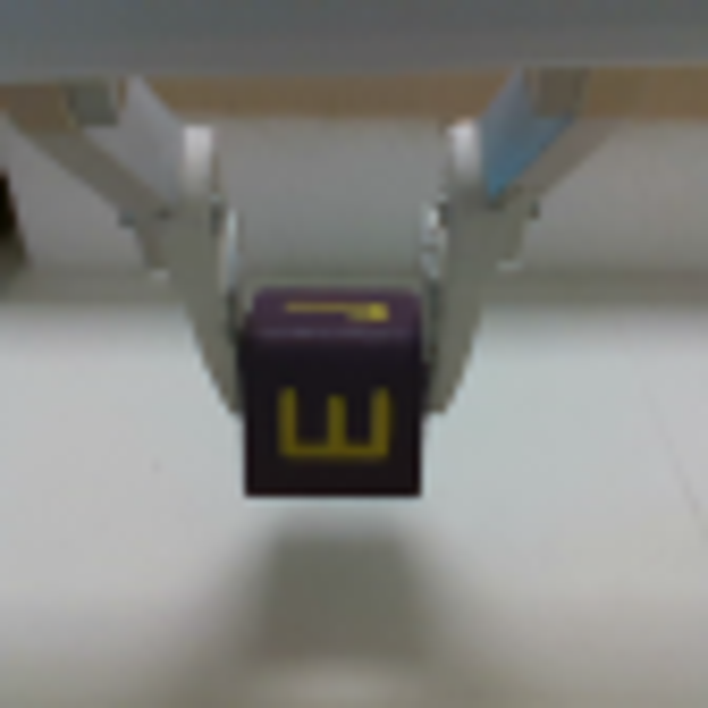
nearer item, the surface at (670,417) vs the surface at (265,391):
the surface at (265,391)
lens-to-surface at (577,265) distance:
31.1 cm
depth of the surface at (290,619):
19.9 cm
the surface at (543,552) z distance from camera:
21.5 cm
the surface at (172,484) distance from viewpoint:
23.1 cm
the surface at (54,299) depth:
29.6 cm
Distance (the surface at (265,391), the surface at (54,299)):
13.7 cm
